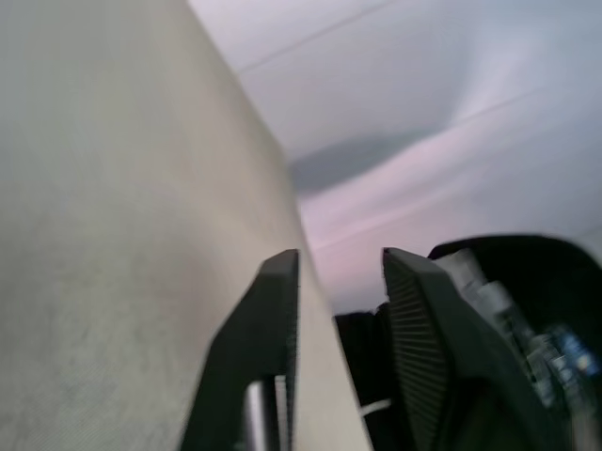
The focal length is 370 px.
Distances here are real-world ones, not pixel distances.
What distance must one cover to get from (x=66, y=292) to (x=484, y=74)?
35.28 inches

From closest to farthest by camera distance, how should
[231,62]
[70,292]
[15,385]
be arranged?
[15,385], [70,292], [231,62]

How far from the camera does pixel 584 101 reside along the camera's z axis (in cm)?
87.5

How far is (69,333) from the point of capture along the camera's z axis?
0.442 ft

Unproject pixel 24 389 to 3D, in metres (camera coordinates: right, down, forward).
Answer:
(-0.084, 0.049, 0.109)

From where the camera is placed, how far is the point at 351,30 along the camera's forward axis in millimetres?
665

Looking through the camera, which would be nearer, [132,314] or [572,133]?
[132,314]

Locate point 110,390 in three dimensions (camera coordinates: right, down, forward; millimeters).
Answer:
(-75, 64, 142)

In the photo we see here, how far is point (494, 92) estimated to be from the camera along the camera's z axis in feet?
2.706

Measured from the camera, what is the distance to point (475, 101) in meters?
0.836

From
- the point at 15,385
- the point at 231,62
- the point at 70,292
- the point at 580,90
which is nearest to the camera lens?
the point at 15,385

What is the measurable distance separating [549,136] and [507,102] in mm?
191

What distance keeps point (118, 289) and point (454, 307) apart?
0.154 meters

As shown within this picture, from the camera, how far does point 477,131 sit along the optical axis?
0.896m

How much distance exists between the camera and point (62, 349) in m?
0.129

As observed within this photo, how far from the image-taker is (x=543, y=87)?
82.9 centimetres

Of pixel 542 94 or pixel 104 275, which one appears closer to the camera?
pixel 104 275

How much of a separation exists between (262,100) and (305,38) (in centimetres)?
15.0

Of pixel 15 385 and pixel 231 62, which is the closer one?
pixel 15 385

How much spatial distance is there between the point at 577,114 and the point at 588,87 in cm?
6.7

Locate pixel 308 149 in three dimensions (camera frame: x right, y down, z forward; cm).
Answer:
(1.9, -18.9, 88.1)

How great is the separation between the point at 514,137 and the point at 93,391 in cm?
104.4

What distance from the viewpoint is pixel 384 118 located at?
851 millimetres
